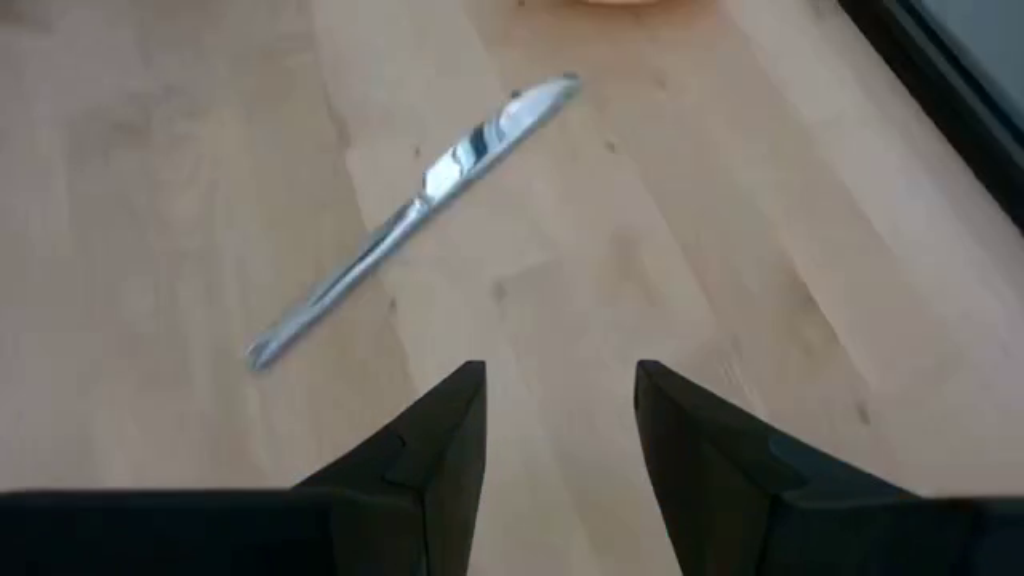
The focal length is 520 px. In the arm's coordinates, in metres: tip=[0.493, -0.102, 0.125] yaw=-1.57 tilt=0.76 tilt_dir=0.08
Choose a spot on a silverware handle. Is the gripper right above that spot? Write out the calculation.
Silverware handle: pixel (392, 232)
Going straight down, the gripper lands at: (558, 444)
Gap right in the image ≈ -0.080 m
Gap up in the image ≈ 0.101 m
Image right, in the arm's axes = (cos(yaw), sin(yaw)) = (cos(-1.57), sin(-1.57)) = (0.001, -1.000)
Image up, in the arm's axes = (-sin(yaw), cos(yaw)) = (1.000, 0.001)
Move = gap right × image right + gap up × image up = -0.080 × (0.001, -1.000) + 0.101 × (1.000, 0.001) = (0.101, 0.080) m
Target = tip + move = (0.493, -0.102) + (0.101, 0.080) = (0.594, -0.022) m
Distance to move = √(0.101² + 0.080²) = 0.129 m
Lined up (within 0.02 m)? 0.129 ≥ 0.02, so no
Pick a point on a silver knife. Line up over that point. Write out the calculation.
Silver knife: pixel (488, 143)
Going straight down, the gripper lands at: (558, 444)
Gap right in the image ≈ -0.033 m
Gap up in the image ≈ 0.153 m
Image right, in the arm's axes = (cos(yaw), sin(yaw)) = (cos(-1.57), sin(-1.57)) = (0.001, -1.000)
Image up, in the arm's axes = (-sin(yaw), cos(yaw)) = (1.000, 0.001)
Move = gap right × image right + gap up × image up = -0.033 × (0.001, -1.000) + 0.153 × (1.000, 0.001) = (0.153, 0.033) m
Target = tip + move = (0.493, -0.102) + (0.153, 0.033) = (0.646, -0.069) m
Distance to move = √(0.153² + 0.033²) = 0.157 m
Already lined up (within 0.02 m)? 0.157 ≥ 0.02, so no
